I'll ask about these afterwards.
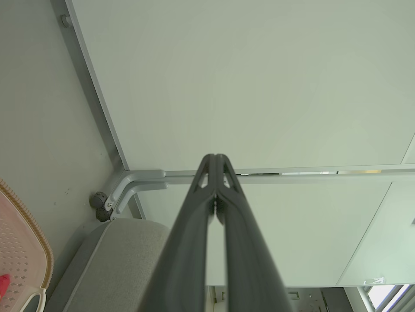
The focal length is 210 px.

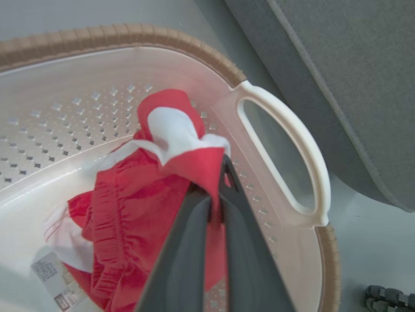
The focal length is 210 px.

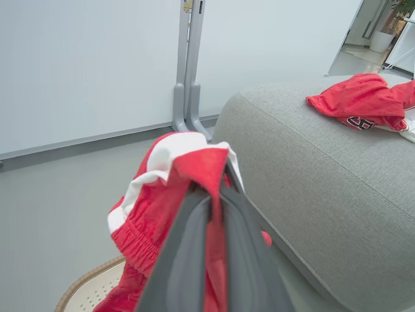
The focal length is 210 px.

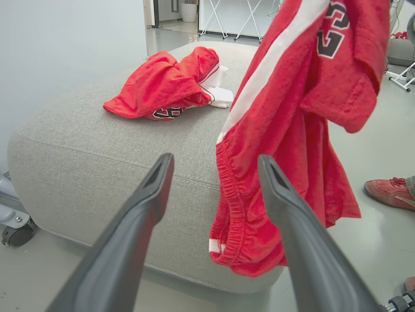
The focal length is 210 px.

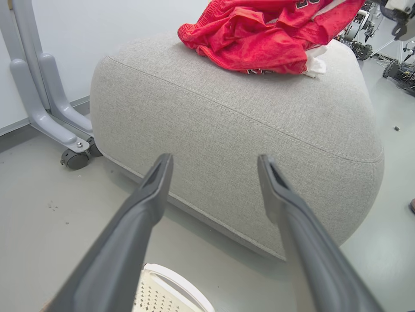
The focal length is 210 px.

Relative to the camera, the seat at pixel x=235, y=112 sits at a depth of 30.5cm.
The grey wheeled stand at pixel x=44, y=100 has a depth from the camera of 57.4cm.
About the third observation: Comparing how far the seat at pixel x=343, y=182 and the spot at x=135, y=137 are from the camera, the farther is the spot at x=135, y=137.
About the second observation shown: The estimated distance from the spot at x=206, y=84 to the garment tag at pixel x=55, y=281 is 22.9cm.
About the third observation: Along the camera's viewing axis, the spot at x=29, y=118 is 56.7cm out.
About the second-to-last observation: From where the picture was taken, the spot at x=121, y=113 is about 35.0cm away.
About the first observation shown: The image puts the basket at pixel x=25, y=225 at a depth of 38.5cm.
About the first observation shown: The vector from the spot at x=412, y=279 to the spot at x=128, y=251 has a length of 181.1cm.
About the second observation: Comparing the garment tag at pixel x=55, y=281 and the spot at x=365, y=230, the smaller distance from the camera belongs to the garment tag at pixel x=55, y=281.
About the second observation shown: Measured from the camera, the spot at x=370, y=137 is 22.9cm away.
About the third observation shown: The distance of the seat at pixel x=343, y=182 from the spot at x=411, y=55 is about 390.3cm.
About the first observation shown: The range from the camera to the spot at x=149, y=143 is 83.7cm.
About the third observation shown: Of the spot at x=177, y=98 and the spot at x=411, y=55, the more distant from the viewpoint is the spot at x=411, y=55.
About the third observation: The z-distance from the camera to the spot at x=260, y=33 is 80.7cm.
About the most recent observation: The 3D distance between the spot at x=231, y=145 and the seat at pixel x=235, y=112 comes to 4.7cm.
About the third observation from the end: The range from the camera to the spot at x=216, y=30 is 70.4cm.
